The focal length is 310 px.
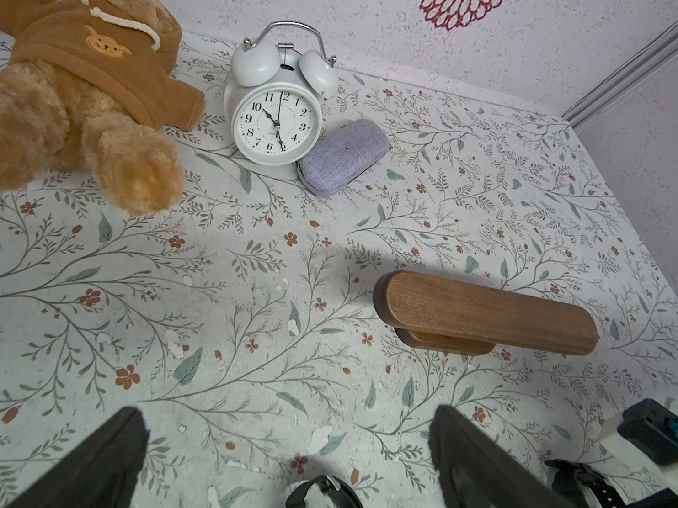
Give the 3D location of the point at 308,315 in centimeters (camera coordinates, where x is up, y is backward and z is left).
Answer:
(-6.1, -32.0, 3.4)

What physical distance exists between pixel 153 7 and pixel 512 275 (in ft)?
1.783

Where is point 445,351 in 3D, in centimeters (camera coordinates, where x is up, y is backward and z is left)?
(-10.4, -37.0, -11.6)

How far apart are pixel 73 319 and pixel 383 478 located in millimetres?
302

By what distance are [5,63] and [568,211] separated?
829 mm

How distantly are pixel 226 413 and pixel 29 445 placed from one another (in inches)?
5.47

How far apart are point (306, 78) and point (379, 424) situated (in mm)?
322

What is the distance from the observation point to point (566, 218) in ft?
1.909

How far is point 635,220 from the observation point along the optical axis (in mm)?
726

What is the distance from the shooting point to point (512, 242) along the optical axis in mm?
497

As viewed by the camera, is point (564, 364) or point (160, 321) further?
point (564, 364)

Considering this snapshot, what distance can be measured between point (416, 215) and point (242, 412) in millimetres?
316

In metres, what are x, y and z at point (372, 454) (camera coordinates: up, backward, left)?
(-0.173, -0.293, -0.028)

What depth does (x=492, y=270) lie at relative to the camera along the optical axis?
1.493 ft

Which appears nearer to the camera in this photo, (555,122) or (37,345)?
(37,345)

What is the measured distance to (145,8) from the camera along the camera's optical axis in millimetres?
289

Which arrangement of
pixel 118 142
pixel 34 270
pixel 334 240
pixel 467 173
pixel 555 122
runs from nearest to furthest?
pixel 118 142, pixel 34 270, pixel 334 240, pixel 467 173, pixel 555 122

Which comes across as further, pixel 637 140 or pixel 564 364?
pixel 637 140

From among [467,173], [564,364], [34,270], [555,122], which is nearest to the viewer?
[34,270]

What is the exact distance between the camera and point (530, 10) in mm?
566

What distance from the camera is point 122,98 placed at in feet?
0.823

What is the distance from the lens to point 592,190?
25.71 inches

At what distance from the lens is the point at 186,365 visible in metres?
0.255
